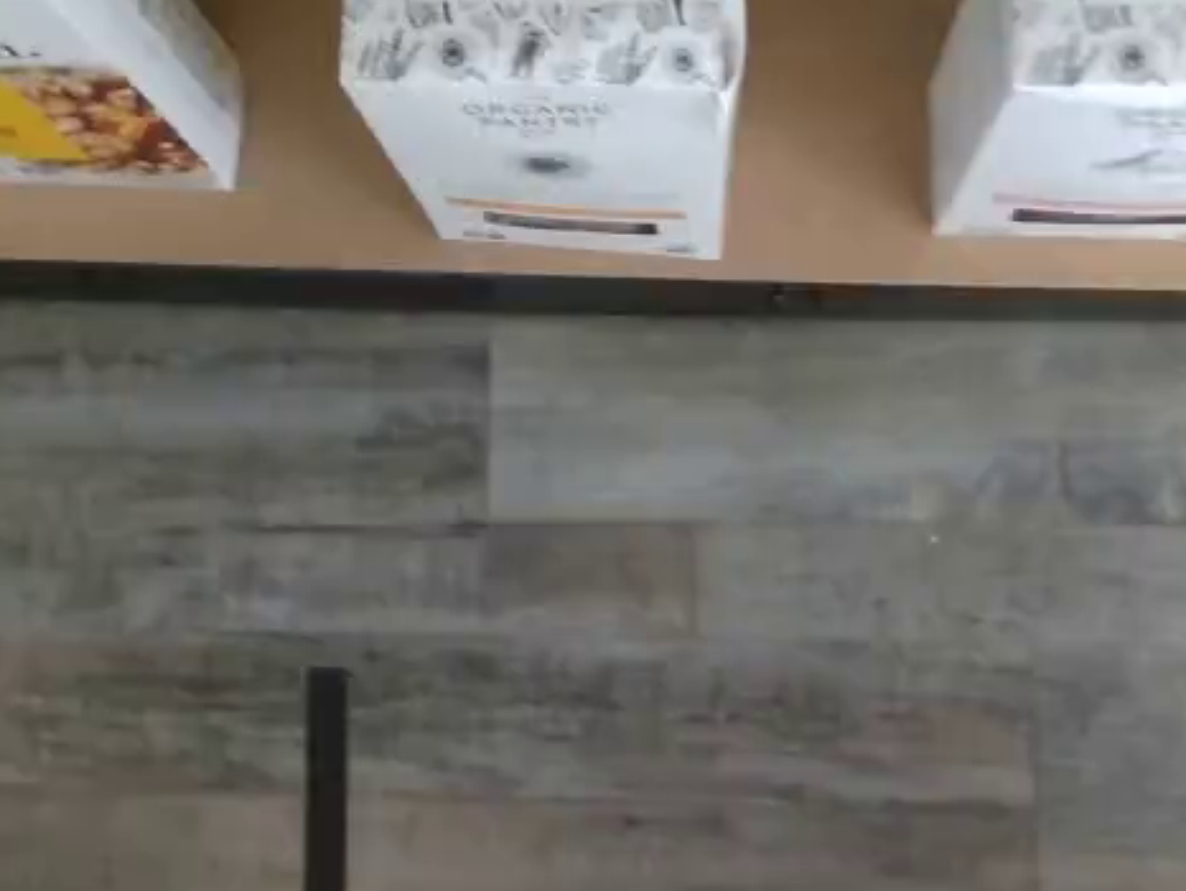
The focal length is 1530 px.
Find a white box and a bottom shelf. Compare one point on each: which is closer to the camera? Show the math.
White box: pixel (545, 64), depth ≈ 47.1 cm
Bottom shelf: pixel (833, 194), depth ≈ 65.2 cm
Comparison: 47.1 < 65.2
Answer: white box
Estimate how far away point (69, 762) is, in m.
0.703
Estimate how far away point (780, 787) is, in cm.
68.6
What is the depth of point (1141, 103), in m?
0.479
